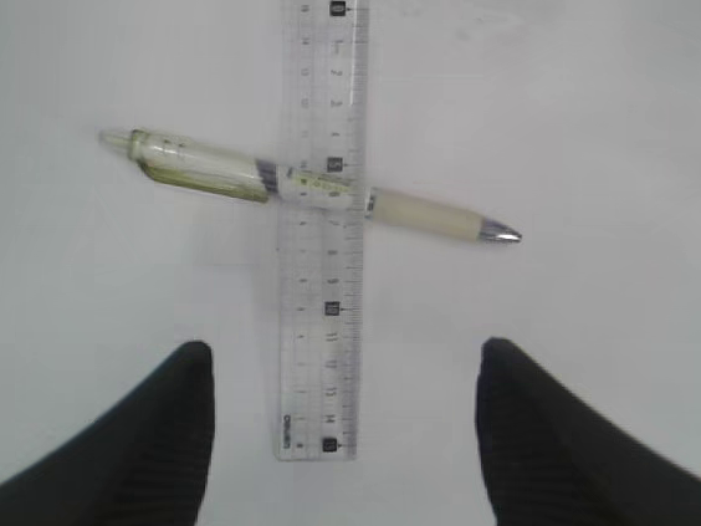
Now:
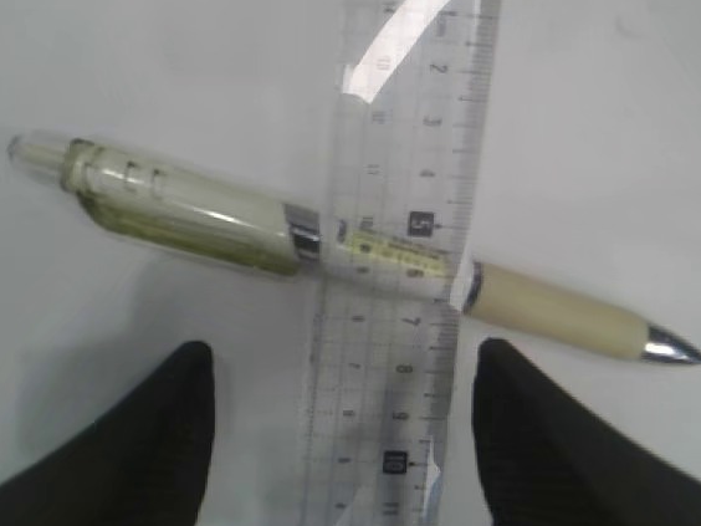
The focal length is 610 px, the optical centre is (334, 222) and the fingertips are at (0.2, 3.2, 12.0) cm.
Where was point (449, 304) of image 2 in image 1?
[356, 211]
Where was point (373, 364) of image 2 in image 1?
[313, 250]
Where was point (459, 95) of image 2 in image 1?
[350, 87]
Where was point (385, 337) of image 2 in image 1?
[319, 233]
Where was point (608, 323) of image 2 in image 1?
[455, 218]
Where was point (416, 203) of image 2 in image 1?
[331, 152]
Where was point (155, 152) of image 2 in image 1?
[177, 132]
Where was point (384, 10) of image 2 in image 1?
[302, 43]
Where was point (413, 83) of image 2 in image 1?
[322, 83]
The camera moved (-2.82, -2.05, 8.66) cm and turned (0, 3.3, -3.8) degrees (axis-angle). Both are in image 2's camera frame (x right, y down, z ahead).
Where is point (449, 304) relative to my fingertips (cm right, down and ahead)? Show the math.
In image 1: (356, 211)
Lens distortion: small
Corrected for the turn = (356, 211) rotated by (0, -3.3, 3.8) degrees = (322, 211)
Parallax in x = 322 − 449 = -127 px
Pixels from centre = 322 − 334 = -12 px
Depth = (focal length × move right − pixels from centre × move ahead) / parallax = (610 × (-2.82) − (-12) × 8.66) / (-127) = (-1720.2 − (-103.92)) / (-127) = -1616.28 / (-127) = 12.7 cm
Right of the camera = (x − centre x) × depth / focal length = (449 − 334) × 12.7 / 610 = 2.4 cm
Down from the camera = (y − centre y) × depth / focal length = (304 − 222) × 12.7 / 610 = 1.7 cm
From the fingertips = (right, down, depth) − fingertips = (2.4, 1.7, 12.7) − (0.2, 3.2, 12.0) = (2.2, -1.5, 0.7) cm
Is that point where the fingertips would close? maybe
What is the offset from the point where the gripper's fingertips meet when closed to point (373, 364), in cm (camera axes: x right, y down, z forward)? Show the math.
In image 1: (313, 250)
Lens distortion: small
Corrected for the turn = (313, 250) rotated by (0, -3.3, 3.8) degrees = (276, 247)
Parallax in y = 247 − 364 = -117 px
Pixels from centre = 247 − 222 = 25 px
Depth = (focal length × move down − pixels from centre × move ahead) / parallax = (610 × (-2.05) − 25 × 8.66) / (-117) = (-1250.5 − 216.5) / (-117) = -1467 / (-117) = 12.5 cm
Right of the camera = (x − centre x) × depth / focal length = (373 − 334) × 12.5 / 610 = 0.8 cm
Down from the camera = (y − centre y) × depth / focal length = (364 − 222) × 12.5 / 610 = 2.9 cm
From the fingertips = (right, down, depth) − fingertips = (0.8, 2.9, 12.5) − (0.2, 3.2, 12.0) = (0.6, -0.3, 0.5) cm
Is that point where the fingertips would close? maybe
